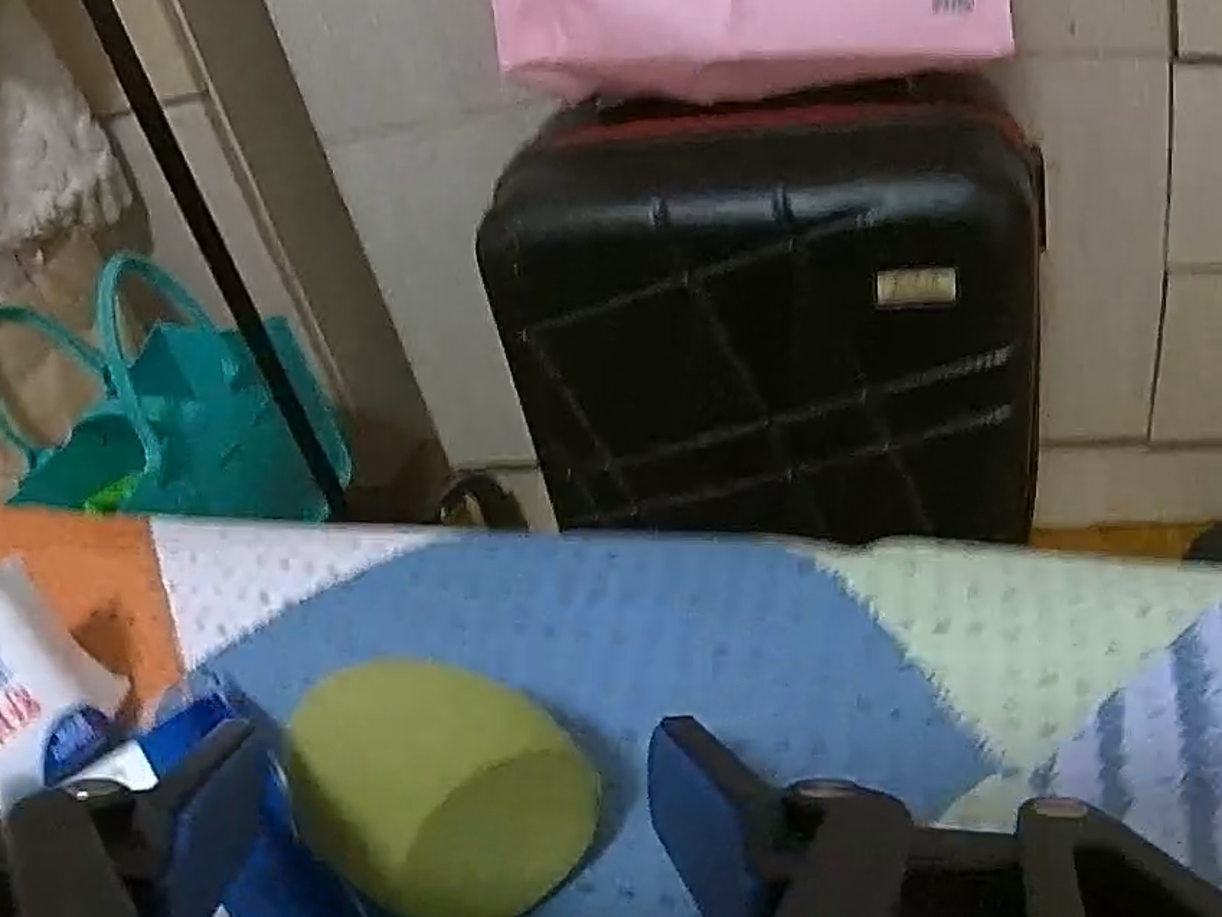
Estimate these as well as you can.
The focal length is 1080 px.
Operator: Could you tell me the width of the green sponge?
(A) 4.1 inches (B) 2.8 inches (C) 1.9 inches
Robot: (C)
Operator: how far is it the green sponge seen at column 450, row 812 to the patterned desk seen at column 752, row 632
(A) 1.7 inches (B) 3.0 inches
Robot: (B)
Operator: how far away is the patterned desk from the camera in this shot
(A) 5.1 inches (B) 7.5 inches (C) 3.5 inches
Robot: (B)
